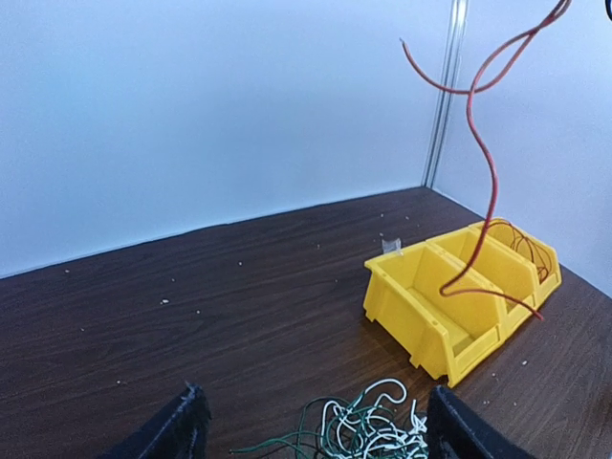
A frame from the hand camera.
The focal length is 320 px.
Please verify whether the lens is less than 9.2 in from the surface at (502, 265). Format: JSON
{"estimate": false}
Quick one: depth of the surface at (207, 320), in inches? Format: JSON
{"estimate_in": 15.5}
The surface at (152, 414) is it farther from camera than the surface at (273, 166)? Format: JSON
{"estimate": false}
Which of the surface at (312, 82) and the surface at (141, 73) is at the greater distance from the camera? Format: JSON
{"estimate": "surface at (312, 82)"}
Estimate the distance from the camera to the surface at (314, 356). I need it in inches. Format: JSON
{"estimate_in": 14.3}
